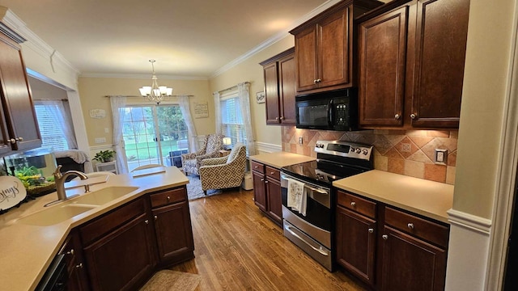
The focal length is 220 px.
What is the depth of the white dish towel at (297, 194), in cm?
230.1
